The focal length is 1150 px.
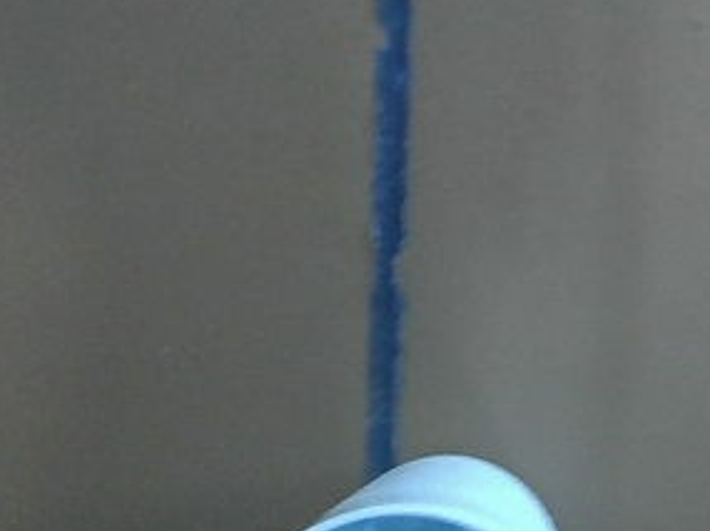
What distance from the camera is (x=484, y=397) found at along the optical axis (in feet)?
0.992

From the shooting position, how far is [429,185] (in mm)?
300

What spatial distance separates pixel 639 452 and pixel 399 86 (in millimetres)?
113

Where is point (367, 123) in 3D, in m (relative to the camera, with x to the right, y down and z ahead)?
(0.003, -0.037, 0.302)

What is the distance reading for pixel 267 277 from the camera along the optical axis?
31.0 centimetres

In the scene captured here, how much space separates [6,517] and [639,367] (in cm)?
17.4

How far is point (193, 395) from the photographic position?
1.038 feet

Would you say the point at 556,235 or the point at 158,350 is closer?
the point at 556,235

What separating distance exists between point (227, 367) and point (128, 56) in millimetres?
87

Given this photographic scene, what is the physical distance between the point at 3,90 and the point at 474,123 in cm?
12.8

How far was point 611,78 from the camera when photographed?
0.950 ft

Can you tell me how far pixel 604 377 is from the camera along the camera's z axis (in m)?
0.296

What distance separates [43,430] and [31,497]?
18mm

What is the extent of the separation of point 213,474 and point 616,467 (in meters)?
0.106

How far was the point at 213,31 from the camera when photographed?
0.307 meters

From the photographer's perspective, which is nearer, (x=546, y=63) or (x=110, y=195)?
(x=546, y=63)

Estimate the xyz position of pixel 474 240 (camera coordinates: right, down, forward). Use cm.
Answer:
(3.1, -0.6, 29.9)

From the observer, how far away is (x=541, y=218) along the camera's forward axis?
296 mm

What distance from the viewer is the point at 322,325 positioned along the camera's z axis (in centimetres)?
30.8

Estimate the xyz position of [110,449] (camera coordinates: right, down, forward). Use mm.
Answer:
(-64, 48, 322)

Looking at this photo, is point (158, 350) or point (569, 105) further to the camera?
point (158, 350)
